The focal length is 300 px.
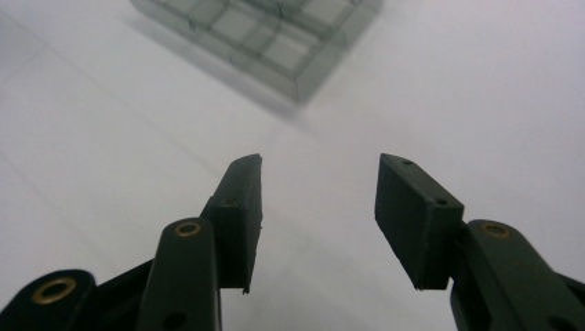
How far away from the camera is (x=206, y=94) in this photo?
24.0 centimetres

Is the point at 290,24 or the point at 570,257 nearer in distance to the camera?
the point at 570,257

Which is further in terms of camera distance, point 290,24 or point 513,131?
point 290,24

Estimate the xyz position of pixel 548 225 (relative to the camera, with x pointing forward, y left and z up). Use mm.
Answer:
(181, -157, -36)

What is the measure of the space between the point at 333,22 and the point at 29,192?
275 millimetres

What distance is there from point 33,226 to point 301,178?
199mm

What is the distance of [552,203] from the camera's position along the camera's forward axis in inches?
7.28

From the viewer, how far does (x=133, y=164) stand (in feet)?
0.740

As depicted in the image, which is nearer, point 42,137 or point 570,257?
point 570,257

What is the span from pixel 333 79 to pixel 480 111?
0.353 feet

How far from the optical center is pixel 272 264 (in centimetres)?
18.9

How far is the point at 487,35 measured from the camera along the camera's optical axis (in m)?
0.231

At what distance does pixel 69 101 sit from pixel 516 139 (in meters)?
0.348

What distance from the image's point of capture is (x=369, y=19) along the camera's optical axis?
0.814 feet

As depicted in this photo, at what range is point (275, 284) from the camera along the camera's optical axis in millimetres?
185

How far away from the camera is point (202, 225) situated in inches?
2.80

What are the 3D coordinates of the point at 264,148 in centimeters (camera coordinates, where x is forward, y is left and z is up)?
(21.8, 2.0, 1.3)

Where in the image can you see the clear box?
[266,35]
